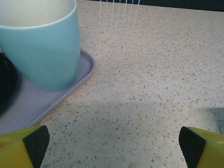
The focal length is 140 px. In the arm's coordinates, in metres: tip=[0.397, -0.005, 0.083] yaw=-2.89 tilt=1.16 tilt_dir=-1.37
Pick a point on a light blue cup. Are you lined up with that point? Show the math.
Light blue cup: pixel (42, 42)
Where the gripper would land if lowered vertically: (106, 156)
Gap right in the image ≈ -0.065 m
Gap up in the image ≈ 0.068 m
Image right, in the arm's axes = (cos(yaw), sin(yaw)) = (cos(-2.89), sin(-2.89)) = (-0.969, -0.249)
Image up, in the arm's axes = (-sin(yaw), cos(yaw)) = (0.249, -0.969)
Move = gap right × image right + gap up × image up = -0.065 × (-0.969, -0.249) + 0.068 × (0.249, -0.969) = (0.080, -0.050) m
Target = tip + move = (0.397, -0.005) + (0.080, -0.050) = (0.477, -0.055) m
Length of the move = √(0.080² + (-0.050)²) = 0.094 m
Lined up (within 0.02 m)? 0.094 ≥ 0.02, so no
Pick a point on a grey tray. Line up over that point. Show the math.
Grey tray: pixel (75, 87)
Where the gripper would land if lowered vertically: (106, 156)
Gap right in the image ≈ -0.047 m
Gap up in the image ≈ 0.080 m
Image right, in the arm's axes = (cos(yaw), sin(yaw)) = (cos(-2.89), sin(-2.89)) = (-0.969, -0.249)
Image up, in the arm's axes = (-sin(yaw), cos(yaw)) = (0.249, -0.969)
Move = gap right × image right + gap up × image up = -0.047 × (-0.969, -0.249) + 0.080 × (0.249, -0.969) = (0.065, -0.066) m
Target = tip + move = (0.397, -0.005) + (0.065, -0.066) = (0.462, -0.071) m
Length of the move = √(0.065² + (-0.066)²) = 0.093 m
Lined up already (within 0.02 m)? 0.093 ≥ 0.02, so no
